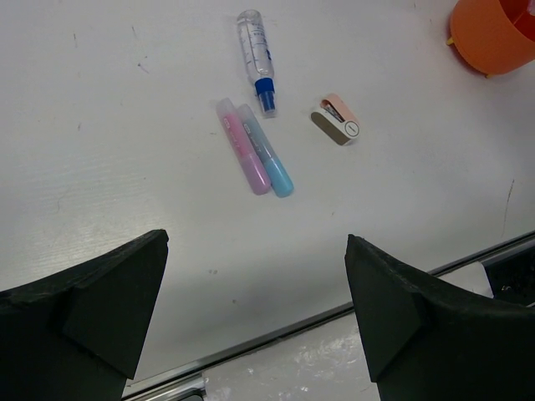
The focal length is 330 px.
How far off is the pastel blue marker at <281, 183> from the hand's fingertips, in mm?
239 mm
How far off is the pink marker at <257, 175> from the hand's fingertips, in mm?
233 mm
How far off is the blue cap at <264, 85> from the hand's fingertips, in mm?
290 mm
